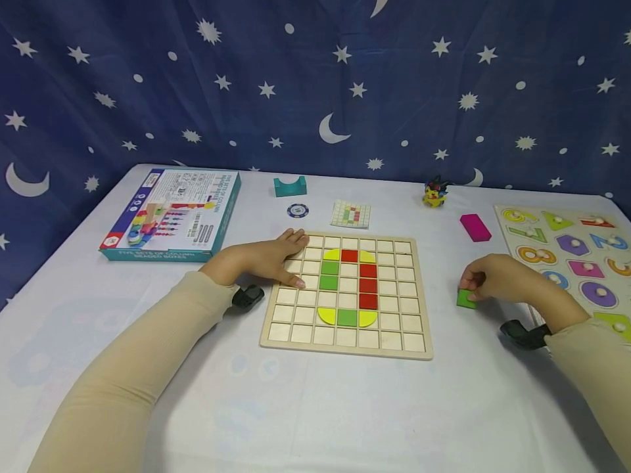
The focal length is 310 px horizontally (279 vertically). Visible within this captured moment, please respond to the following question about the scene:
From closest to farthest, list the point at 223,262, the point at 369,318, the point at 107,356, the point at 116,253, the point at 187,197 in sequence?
the point at 107,356 < the point at 223,262 < the point at 369,318 < the point at 116,253 < the point at 187,197

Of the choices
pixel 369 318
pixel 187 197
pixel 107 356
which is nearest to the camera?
pixel 107 356

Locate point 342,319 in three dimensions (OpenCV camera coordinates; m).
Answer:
(0.037, 0.126, 0.427)

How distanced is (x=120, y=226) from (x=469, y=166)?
651 mm

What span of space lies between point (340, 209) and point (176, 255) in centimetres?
29.2

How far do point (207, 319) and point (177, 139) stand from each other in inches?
16.94

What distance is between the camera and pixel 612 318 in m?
0.430

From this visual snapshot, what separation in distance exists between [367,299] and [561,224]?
418 millimetres

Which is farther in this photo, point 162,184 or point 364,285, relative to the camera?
point 162,184

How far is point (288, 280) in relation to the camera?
0.456 m

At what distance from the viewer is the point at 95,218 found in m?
0.569

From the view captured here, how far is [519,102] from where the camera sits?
521 mm

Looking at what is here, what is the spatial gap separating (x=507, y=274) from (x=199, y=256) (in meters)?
0.424

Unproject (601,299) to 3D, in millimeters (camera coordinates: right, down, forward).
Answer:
(426, 105, 453)

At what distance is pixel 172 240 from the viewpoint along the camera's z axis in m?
0.486

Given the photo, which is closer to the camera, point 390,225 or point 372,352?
point 372,352

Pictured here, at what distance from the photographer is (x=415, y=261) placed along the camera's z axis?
503 millimetres

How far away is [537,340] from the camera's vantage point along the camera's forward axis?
35.5cm

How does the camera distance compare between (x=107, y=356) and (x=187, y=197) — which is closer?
(x=107, y=356)

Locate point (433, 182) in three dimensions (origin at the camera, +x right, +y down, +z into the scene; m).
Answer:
(0.215, -0.110, 0.567)

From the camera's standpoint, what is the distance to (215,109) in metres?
0.556

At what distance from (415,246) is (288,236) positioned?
0.703 ft

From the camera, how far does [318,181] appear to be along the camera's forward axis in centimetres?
65.5
